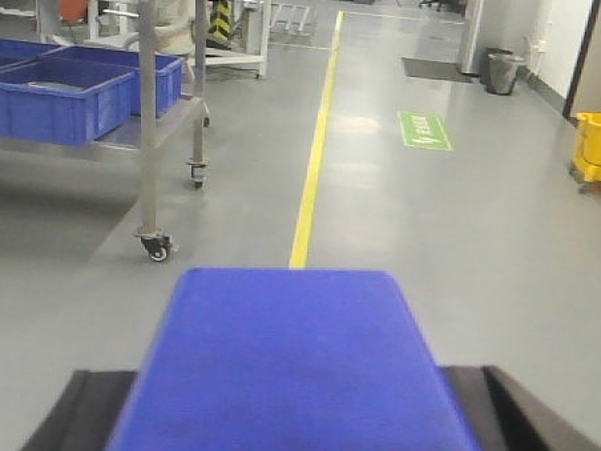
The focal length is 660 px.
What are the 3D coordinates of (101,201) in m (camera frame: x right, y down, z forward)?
(-0.741, -0.090, 2.448)

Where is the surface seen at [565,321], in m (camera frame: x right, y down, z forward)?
(0.789, 0.285, 1.995)

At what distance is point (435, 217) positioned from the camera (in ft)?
8.442

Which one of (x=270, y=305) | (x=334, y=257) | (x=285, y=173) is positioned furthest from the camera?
(x=285, y=173)

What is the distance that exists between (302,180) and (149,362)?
8.899 feet

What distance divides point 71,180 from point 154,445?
268.4 cm

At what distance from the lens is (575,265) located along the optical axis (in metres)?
2.320

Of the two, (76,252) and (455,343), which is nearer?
(455,343)

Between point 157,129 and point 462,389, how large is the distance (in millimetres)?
2066

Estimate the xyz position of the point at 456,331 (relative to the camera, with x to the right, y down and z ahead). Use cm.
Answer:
(44.5, 30.3, 189.5)

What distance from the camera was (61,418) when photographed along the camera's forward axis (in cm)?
9.2

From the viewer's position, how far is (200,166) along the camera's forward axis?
263.5 centimetres

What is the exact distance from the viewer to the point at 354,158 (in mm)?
3082

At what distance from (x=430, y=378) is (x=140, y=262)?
2.040 meters

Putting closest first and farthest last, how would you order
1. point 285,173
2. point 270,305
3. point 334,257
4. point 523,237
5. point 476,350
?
point 270,305 → point 476,350 → point 334,257 → point 523,237 → point 285,173

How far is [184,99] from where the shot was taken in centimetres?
245.7

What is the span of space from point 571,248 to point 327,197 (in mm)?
923

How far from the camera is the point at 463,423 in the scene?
3.14 inches

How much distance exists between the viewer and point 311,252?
224.7cm

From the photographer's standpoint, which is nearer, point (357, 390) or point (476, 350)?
point (357, 390)

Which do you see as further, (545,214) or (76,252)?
(545,214)

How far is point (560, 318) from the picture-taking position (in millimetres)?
2007
